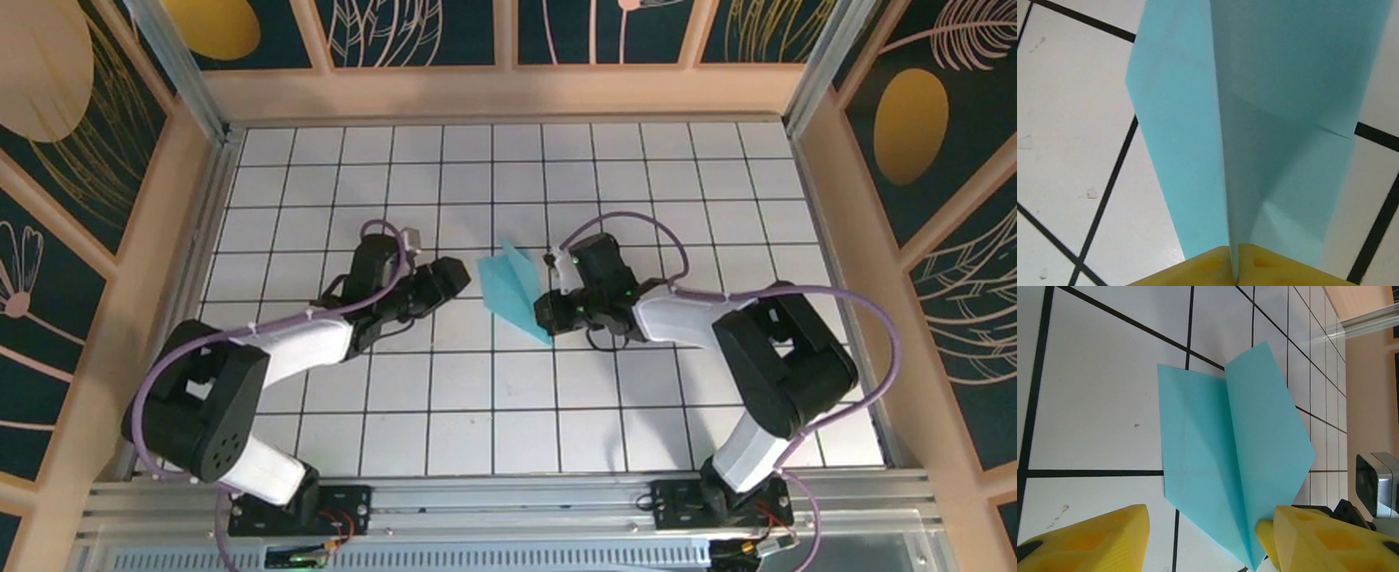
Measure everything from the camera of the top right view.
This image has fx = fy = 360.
fingertips to the paper plane near column 1291, row 45, forward component along the tool axis only?

5.3 cm

To get my fingers lined up with the paper plane near column 1291, row 45, which way and how far do I move sideways?

1.9 cm right

